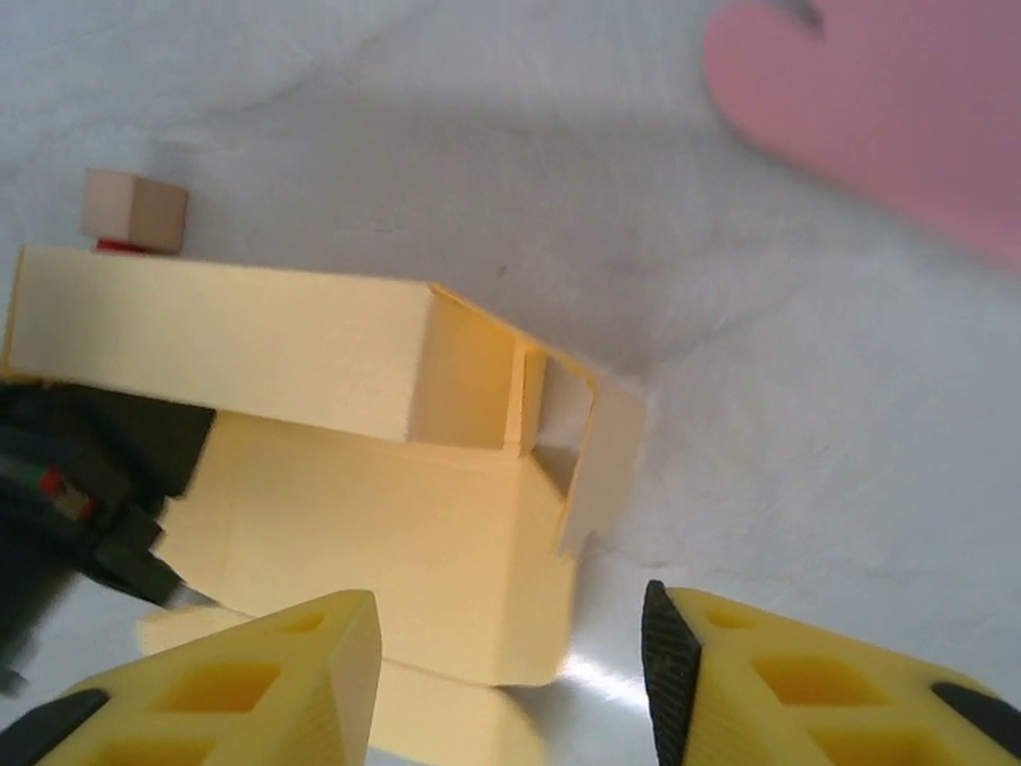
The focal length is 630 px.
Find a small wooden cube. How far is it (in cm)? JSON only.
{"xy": [136, 211], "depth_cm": 27.1}
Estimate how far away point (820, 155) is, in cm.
21.1
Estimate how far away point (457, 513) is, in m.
0.255
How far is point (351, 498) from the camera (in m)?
0.270
